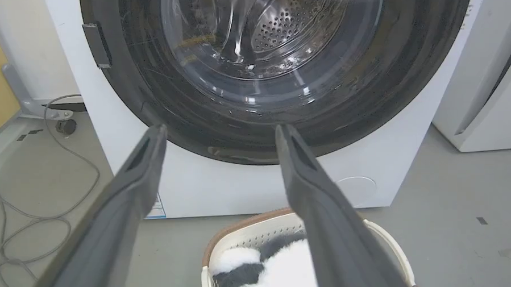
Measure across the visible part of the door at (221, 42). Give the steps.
True span ≈ 48.4 cm
Opposite edges: (88, 42), (452, 42)
Span in the image = 452 - 88 = 364 px
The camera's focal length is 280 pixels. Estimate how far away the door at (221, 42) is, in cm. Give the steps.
Distance = focal length × true span / span in the image = 280 × 48.4 / 364 = 37.2 cm
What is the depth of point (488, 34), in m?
0.65
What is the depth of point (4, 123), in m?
0.94
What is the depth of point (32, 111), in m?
1.02
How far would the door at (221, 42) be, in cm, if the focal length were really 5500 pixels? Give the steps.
Distance = focal length × true span / span in the image = 5500 × 48.4 / 364 = 731.3 cm
